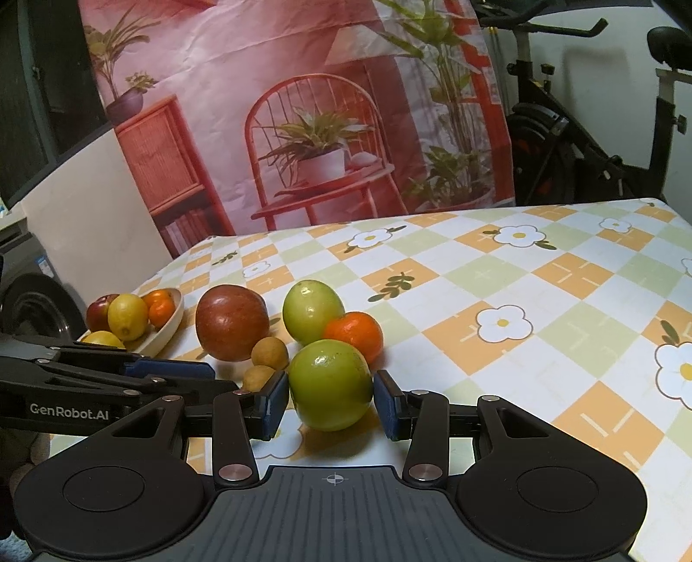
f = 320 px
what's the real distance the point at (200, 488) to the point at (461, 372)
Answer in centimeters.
Straight line: 16 cm.

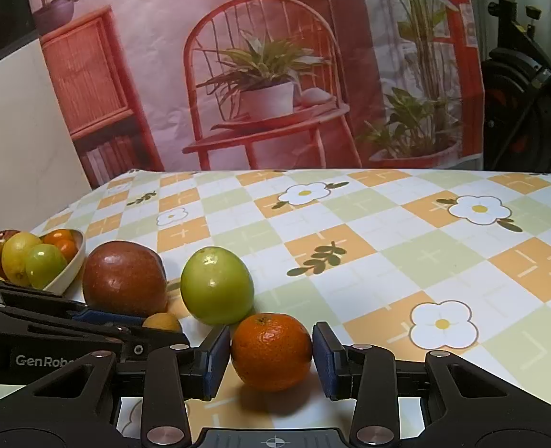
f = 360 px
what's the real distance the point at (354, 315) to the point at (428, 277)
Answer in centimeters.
Straight line: 6 cm.

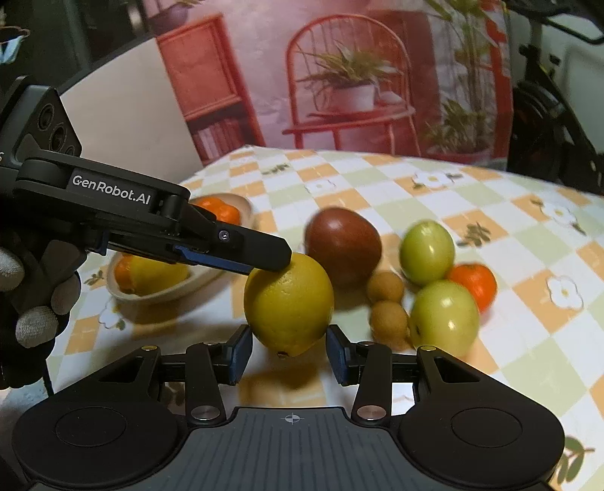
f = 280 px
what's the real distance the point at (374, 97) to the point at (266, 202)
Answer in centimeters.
Straight line: 66 cm.

